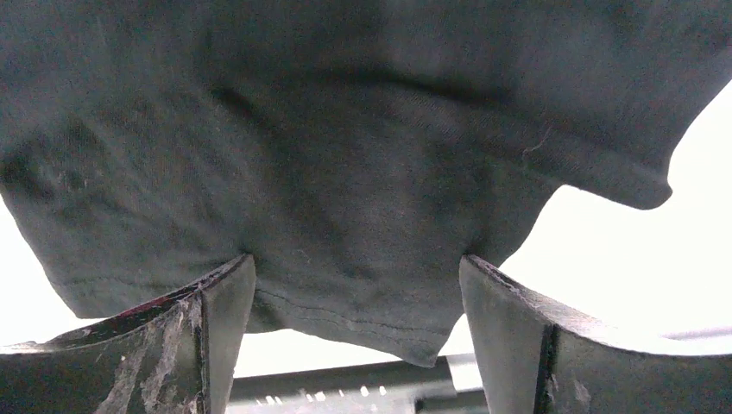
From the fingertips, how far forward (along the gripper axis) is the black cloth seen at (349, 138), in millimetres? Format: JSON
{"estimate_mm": 13}
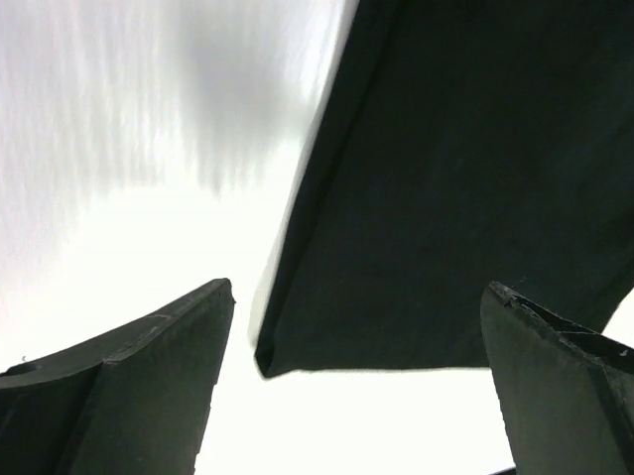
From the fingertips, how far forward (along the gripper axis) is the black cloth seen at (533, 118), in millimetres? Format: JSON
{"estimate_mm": 101}
